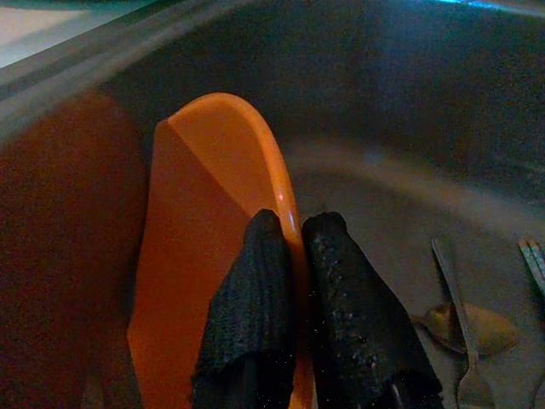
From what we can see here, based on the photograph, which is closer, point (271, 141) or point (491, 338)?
point (271, 141)

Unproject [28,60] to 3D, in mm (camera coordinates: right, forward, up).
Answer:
(-122, 168, 70)

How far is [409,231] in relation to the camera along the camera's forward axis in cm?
31.4

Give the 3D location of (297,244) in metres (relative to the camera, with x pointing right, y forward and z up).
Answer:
(0.006, 0.082, -0.011)

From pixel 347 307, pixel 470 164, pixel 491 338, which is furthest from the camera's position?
pixel 470 164

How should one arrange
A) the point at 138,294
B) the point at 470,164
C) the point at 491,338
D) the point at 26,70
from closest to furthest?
the point at 26,70 < the point at 138,294 < the point at 491,338 < the point at 470,164

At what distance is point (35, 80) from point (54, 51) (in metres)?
0.029

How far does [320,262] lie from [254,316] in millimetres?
19

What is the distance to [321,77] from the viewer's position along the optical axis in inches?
11.26

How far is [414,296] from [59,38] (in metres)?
0.304

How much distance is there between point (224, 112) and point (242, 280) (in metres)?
0.090

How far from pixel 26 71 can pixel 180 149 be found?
0.260 feet

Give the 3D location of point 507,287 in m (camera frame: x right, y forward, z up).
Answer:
(0.196, 0.278, -0.074)

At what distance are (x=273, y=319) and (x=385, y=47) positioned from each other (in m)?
0.271

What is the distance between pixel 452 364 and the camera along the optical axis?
24.4cm

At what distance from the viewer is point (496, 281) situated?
28.2cm

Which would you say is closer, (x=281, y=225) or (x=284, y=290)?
(x=284, y=290)

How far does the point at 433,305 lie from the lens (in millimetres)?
269

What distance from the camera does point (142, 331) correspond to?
0.687 ft

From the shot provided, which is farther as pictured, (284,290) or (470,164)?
(470,164)

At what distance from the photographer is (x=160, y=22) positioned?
0.670 feet

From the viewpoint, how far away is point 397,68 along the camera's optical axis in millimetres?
279

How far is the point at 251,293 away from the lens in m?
0.064
